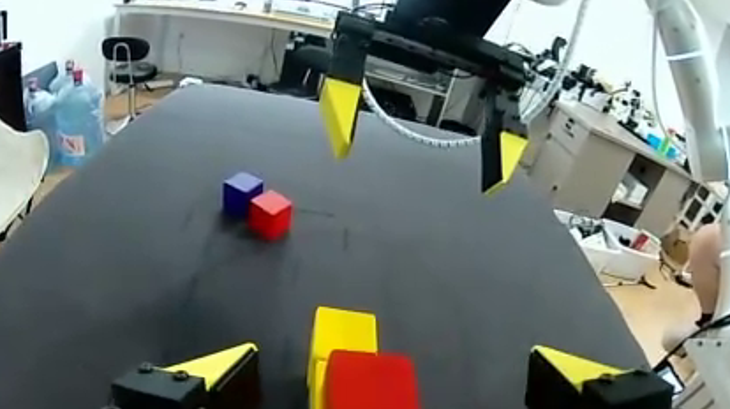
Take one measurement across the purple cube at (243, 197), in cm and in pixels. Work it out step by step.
True size ≈ 4.8 cm
Edges: (243, 173), (243, 221)
Size in pixels = 221 - 173 = 48 px
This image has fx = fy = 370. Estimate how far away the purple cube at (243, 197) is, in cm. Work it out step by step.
Distance = focal length · true size / size in pixels = 370 · 4.8 / 48 = 37.0 cm
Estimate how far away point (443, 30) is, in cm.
22.5
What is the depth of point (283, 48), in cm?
288.7
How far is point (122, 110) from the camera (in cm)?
202.3
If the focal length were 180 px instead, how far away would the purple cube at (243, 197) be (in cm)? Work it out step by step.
Distance = focal length · true size / size in pixels = 180 · 4.8 / 48 = 18.0 cm
